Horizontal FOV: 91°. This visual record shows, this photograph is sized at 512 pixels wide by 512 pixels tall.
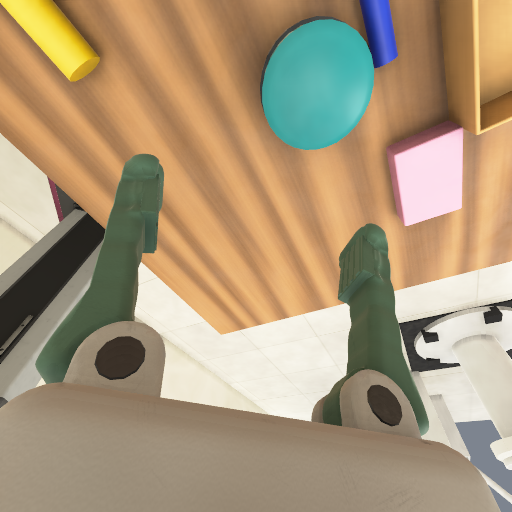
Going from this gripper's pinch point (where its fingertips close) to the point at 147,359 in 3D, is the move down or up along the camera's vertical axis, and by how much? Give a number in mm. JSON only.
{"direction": "down", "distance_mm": 45}

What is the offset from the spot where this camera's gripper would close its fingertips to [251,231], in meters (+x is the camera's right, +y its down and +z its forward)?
(-0.008, -0.006, 0.160)

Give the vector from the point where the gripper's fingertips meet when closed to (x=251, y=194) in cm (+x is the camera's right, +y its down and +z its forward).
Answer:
(-0.8, -4.2, 12.8)

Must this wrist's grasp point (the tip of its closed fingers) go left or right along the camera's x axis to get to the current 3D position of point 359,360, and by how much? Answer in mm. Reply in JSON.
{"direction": "right", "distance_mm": 32}

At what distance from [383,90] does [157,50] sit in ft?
0.58

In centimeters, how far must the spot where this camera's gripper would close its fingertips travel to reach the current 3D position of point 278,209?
14.3

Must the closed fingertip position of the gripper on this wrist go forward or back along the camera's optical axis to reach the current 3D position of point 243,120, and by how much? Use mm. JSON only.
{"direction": "forward", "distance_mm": 82}

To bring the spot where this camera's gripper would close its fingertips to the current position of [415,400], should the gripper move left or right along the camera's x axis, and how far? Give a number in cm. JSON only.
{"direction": "right", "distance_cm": 4.1}

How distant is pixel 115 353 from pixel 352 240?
0.389 feet

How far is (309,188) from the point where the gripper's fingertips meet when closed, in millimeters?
139

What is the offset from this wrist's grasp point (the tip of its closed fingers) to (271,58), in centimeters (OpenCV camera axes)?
(0.6, -8.9, 0.7)

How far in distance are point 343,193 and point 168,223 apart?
0.645 ft

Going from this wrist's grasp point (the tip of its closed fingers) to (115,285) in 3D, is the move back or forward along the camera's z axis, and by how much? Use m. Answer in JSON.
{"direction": "back", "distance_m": 0.066}

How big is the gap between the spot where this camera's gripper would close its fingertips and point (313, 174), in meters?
0.14

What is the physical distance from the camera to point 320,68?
0.460 feet

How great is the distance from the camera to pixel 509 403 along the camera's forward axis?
52.73 inches

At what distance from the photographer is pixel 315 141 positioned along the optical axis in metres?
0.17

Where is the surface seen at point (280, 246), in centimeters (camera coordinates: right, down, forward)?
(3.0, -1.2, 30.6)

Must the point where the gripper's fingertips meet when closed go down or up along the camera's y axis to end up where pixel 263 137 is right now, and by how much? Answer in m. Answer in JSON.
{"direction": "up", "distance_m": 0.084}

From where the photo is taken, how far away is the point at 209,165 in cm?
24.4
